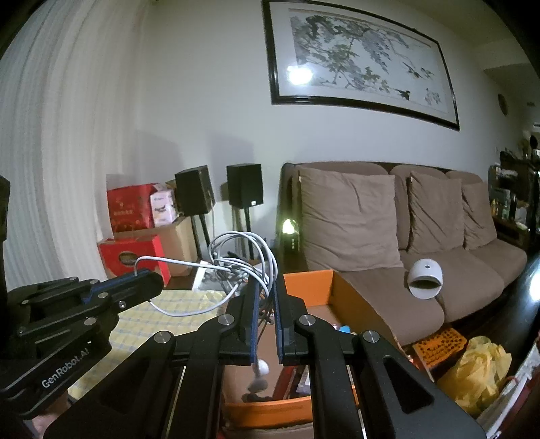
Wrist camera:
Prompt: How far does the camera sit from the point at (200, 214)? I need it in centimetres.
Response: 98 cm.

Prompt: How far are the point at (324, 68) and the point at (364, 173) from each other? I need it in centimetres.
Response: 74 cm.

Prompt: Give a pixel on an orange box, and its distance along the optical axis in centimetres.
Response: (312, 282), 45 cm

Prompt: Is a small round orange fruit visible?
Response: No.

